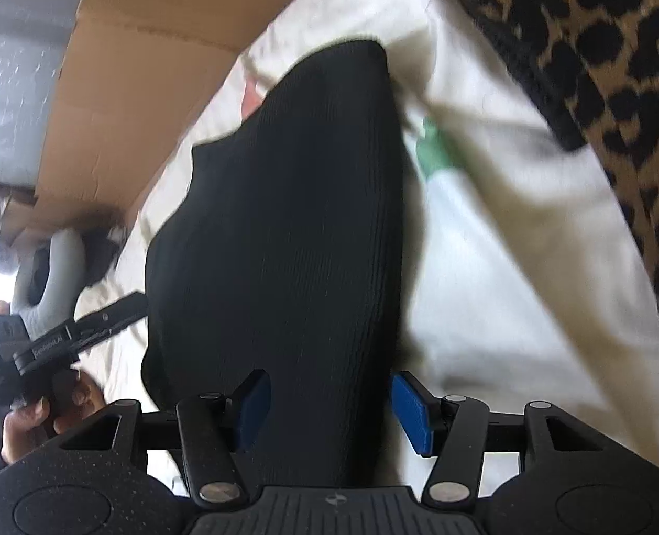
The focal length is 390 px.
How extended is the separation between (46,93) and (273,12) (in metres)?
0.393

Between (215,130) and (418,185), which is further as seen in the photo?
(215,130)

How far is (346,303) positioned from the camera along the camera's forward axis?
0.164 m

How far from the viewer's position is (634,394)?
8.7cm

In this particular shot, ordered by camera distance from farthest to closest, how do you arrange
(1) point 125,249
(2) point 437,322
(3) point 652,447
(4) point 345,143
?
(1) point 125,249
(4) point 345,143
(2) point 437,322
(3) point 652,447

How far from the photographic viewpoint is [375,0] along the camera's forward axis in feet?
0.653

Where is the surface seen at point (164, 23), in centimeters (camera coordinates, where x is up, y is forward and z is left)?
(27.9, 34.9, 18.8)

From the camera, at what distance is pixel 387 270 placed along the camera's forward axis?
161 mm

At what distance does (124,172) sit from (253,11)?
41.9cm

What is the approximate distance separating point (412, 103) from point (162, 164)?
0.544 m

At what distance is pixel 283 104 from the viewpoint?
24.0cm

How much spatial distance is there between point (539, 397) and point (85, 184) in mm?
798

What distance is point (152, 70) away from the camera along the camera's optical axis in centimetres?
42.2

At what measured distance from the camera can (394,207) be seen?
0.542ft

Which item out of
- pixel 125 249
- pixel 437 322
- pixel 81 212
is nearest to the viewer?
pixel 437 322

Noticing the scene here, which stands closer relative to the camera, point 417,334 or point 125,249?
point 417,334

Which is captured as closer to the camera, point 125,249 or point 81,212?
point 125,249

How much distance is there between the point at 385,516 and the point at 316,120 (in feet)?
0.668

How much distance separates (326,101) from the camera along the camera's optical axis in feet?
0.678

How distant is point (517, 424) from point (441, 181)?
0.318 ft

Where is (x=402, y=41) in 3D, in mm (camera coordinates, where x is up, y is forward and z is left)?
(120, 179, -37)

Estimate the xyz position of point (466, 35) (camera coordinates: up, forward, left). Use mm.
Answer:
(105, 144, -60)

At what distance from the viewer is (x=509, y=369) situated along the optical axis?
0.388ft
